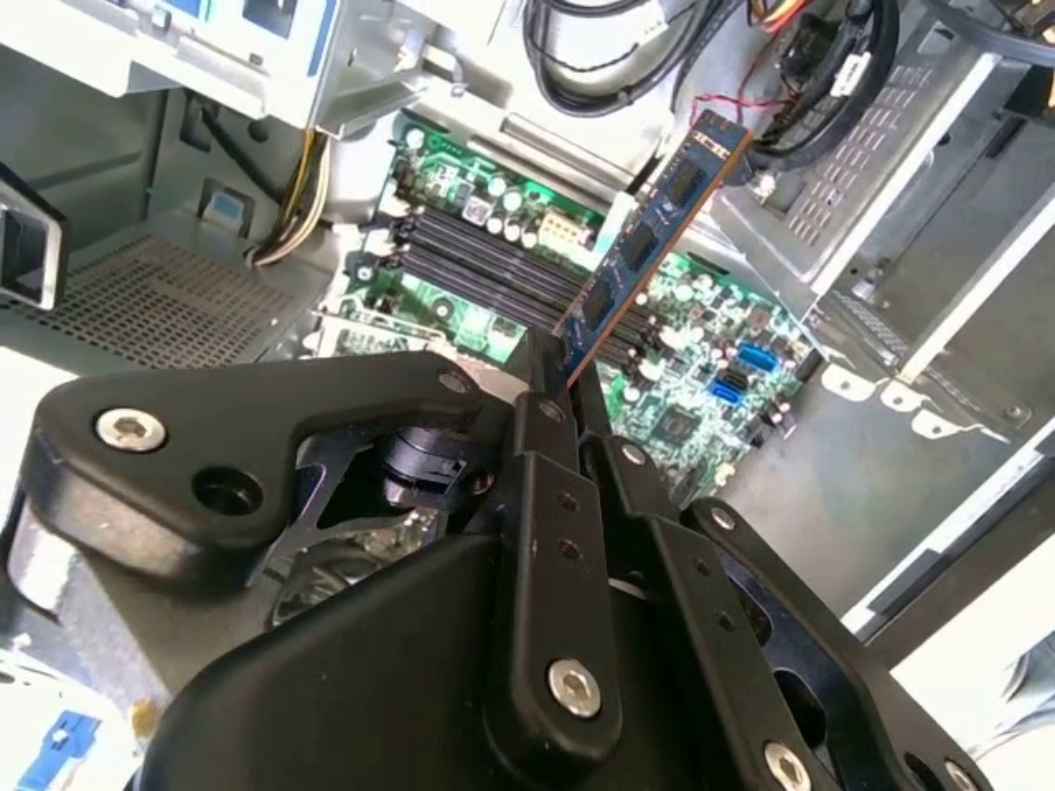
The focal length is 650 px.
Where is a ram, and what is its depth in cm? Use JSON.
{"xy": [655, 231], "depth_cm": 13.2}
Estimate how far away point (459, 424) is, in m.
0.109
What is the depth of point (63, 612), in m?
0.068
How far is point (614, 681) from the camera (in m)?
0.066
